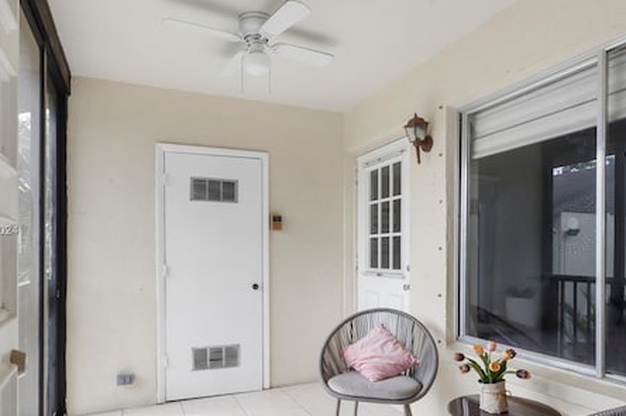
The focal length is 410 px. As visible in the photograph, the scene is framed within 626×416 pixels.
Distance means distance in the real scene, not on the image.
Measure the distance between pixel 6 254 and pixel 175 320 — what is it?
9.01 ft

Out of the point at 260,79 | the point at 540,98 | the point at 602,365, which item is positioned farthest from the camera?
the point at 260,79

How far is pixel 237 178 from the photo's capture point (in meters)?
3.63

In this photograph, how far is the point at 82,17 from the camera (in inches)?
93.8

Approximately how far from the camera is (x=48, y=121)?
8.74ft

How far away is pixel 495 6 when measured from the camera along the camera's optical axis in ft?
7.99

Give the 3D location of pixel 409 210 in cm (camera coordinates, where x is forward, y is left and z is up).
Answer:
(318, -72, -3)

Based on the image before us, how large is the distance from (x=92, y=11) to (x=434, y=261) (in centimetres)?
258

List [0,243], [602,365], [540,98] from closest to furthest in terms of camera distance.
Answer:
[0,243] → [602,365] → [540,98]

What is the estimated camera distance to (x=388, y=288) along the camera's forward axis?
3.47m

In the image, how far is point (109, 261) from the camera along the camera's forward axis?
10.3ft

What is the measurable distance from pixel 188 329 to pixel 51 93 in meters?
2.04

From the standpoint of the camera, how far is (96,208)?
3.14 metres

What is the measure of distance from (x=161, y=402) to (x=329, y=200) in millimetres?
2292

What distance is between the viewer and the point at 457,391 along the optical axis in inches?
103

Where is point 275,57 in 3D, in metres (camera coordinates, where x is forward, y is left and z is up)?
(2.97, 0.27, 1.06)

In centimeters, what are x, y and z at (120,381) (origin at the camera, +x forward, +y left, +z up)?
(308, 151, -136)

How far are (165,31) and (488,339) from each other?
2.74 metres

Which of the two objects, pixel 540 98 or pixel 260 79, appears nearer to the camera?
pixel 540 98

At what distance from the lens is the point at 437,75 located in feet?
9.70

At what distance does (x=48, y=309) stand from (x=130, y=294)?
717mm

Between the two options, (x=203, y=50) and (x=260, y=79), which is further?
(x=260, y=79)
